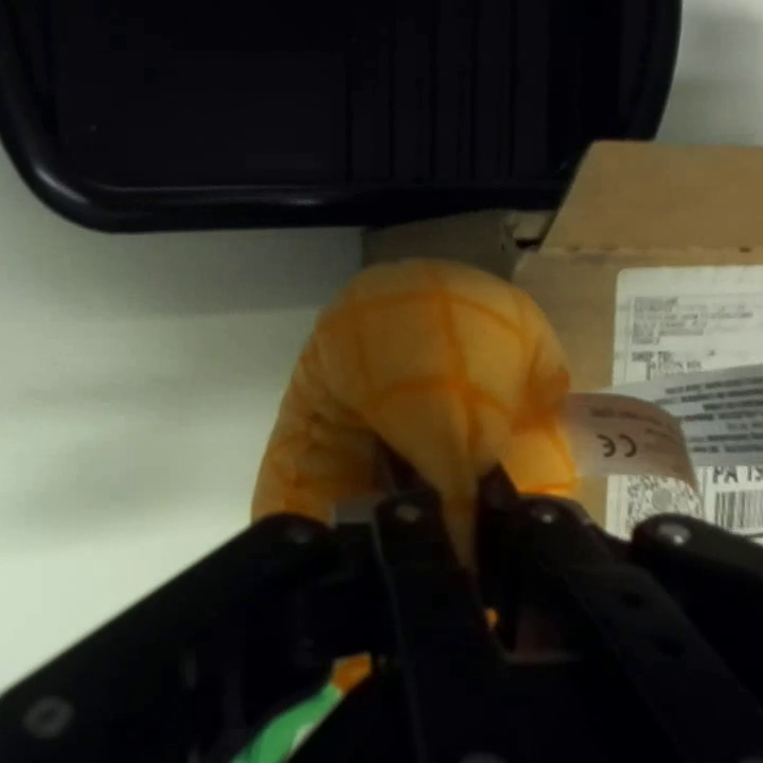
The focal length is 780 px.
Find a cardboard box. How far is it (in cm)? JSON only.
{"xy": [668, 208], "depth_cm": 18.9}
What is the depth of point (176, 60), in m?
0.27
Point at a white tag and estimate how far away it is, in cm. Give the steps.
Position in the image: (733, 404)
Edges: (700, 372), (712, 465)
Span in the image = sqrt((712 - 700)**2 + (465 - 372)**2) = 94 px
Actual span ~ 2.5 cm
Depth = focal length * actual span / span in the image = 780 * 2.5 / 94 = 20.7 cm
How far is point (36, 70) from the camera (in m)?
0.26
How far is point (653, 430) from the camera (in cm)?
17.2
